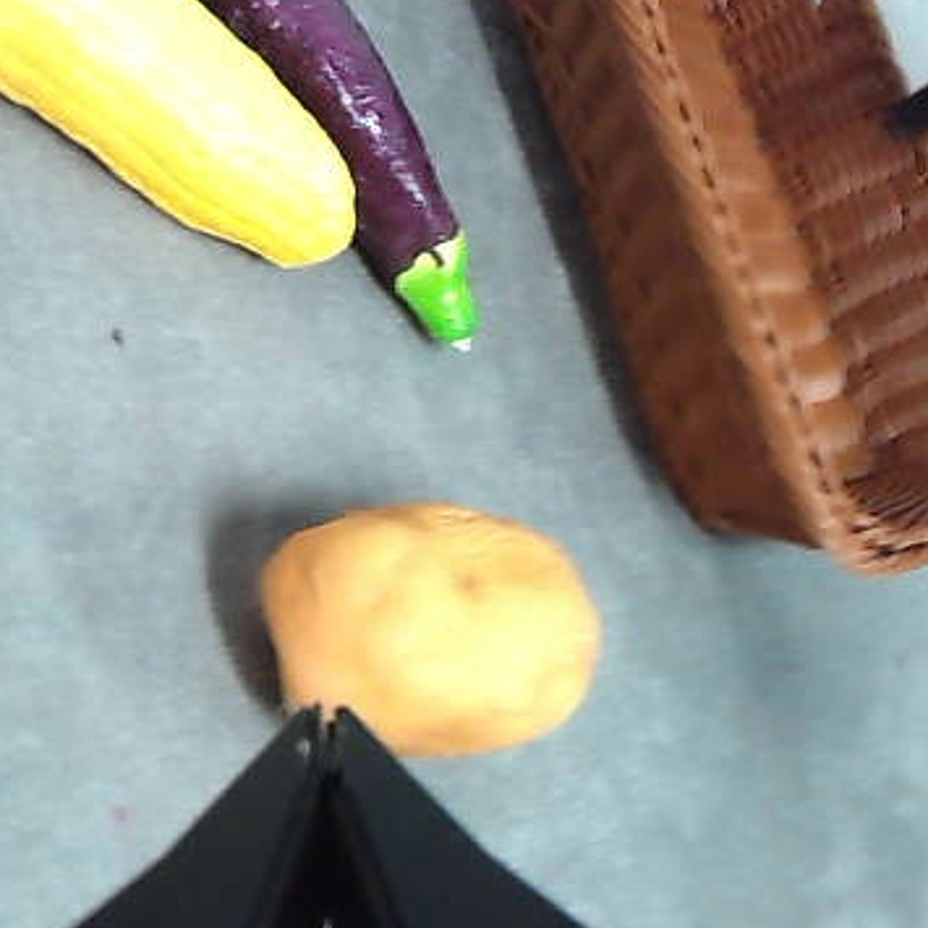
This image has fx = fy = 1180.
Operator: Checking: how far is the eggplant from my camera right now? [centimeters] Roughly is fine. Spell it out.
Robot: thirty-one centimetres
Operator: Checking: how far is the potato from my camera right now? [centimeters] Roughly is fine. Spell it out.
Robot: twenty-four centimetres
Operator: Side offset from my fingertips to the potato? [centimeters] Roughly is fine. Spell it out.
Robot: right by two centimetres
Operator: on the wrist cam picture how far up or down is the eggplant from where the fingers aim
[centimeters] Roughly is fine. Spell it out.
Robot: up by seven centimetres
